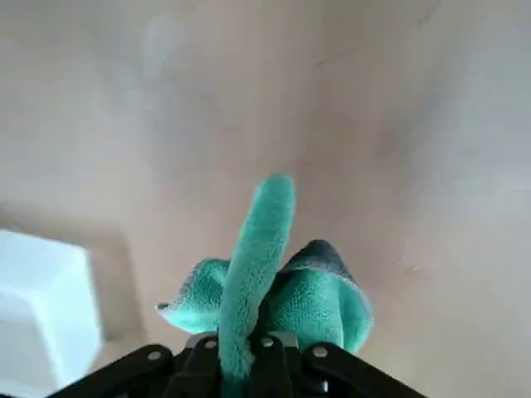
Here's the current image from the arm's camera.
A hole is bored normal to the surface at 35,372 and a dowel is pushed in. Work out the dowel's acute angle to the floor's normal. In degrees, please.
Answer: 81
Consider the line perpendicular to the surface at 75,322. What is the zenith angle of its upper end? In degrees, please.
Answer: 89
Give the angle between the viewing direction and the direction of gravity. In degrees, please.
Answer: 33
